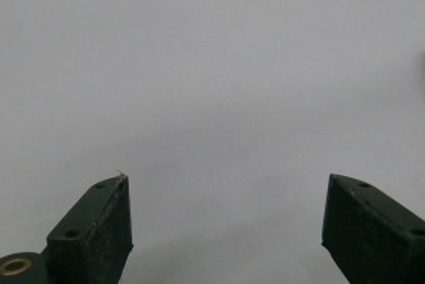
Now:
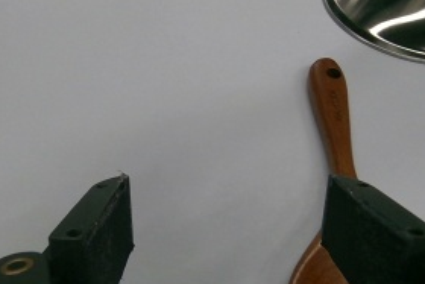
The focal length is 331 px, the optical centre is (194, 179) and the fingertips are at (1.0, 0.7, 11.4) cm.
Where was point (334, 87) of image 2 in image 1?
out of view
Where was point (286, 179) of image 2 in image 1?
[415, 163]
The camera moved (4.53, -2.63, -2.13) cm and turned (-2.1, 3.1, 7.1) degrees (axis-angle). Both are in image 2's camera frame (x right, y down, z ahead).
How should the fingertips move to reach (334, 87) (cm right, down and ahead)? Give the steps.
In image 1: out of view, so can't triangulate
Depth by eye ≈ 20.6 cm
Right of the camera = (x − centre x) × depth / focal length = (334 − 194) × 20.6 / 331 = 8.7 cm
Down from the camera = (y − centre y) × depth / focal length = (87 − 179) × 20.6 / 331 = -5.7 cm
Offset = (right, down, depth) − fingertips = (8.7, -5.7, 20.6) − (1.0, 0.7, 11.4) = (7.7, -6.4, 9.2) cm
Between the fingers? no
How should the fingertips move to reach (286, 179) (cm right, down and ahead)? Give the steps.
In image 1: (415, 163)
Lens distortion: small
With the camera's turn undone = (415, 163) rotated by (2.1, -3.1, -7.1) degrees = (387, 126)
Disparity in x = 387 − 286 = 101 px
Pixels from centre = 387 − 194 = 193 px
Depth = (focal length × move right − pixels from centre × move ahead) / disparity = (331 × 4.53 − 193 × (-2.13)) / 101 = (1499.43 − (-411.09)) / 101 = 1910.52 / 101 = 18.9 cm
Right of the camera = (x − centre x) × depth / focal length = (286 − 194) × 18.9 / 331 = 5.3 cm
Down from the camera = (y − centre y) × depth / focal length = (179 − 179) × 18.9 / 331 = 0.0 cm
Offset = (right, down, depth) − fingertips = (5.3, 0.0, 18.9) − (1.0, 0.7, 11.4) = (4.3, -0.7, 7.5) cm
Between the fingers? no
